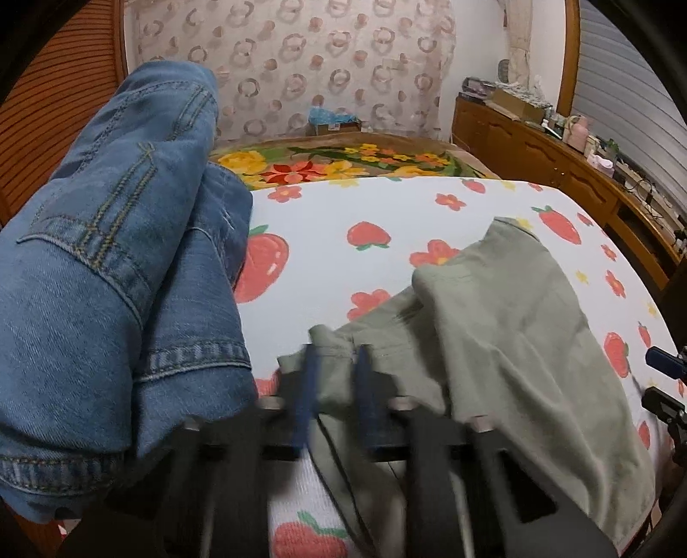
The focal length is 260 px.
the spot at x=359, y=181 camera range: 0.3 m
measured depth of the spot at x=290, y=116: 1.5 m
the spot at x=304, y=90 depth value: 1.4 m
camera-to-spot at x=226, y=102 distance: 1.3 m
range the spot at x=226, y=102 to the spot at x=259, y=324: 1.9 m
measured depth of the spot at x=376, y=78: 1.4 m
range the spot at x=143, y=268 to the spot at x=290, y=116: 1.9 m
